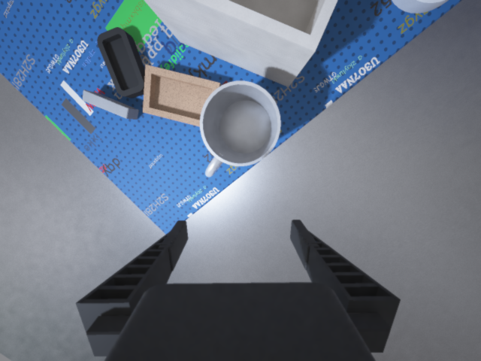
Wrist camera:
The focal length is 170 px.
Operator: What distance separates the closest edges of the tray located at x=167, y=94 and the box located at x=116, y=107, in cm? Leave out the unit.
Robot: 1.9
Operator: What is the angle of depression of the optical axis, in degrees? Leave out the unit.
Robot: 73
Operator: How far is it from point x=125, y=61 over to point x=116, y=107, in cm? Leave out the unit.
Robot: 6.5
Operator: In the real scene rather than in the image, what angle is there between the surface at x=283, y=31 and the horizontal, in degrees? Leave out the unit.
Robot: 0
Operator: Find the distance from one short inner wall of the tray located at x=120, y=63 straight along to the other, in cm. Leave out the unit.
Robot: 6.3
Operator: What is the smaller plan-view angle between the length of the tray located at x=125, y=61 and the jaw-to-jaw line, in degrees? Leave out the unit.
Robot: 75
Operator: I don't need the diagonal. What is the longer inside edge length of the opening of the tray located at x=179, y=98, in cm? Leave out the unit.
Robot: 8.5
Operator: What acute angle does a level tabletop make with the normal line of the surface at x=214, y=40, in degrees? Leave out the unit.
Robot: 0
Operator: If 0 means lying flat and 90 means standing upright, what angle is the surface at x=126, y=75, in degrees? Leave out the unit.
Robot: 0
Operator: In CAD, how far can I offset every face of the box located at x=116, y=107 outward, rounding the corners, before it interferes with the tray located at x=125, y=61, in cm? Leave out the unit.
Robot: 1.2
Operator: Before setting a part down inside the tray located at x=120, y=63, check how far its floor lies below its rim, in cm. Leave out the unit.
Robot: 0.8
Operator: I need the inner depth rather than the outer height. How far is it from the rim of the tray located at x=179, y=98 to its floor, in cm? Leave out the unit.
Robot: 1.2
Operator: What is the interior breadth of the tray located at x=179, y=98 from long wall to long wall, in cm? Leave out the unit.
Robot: 4.3
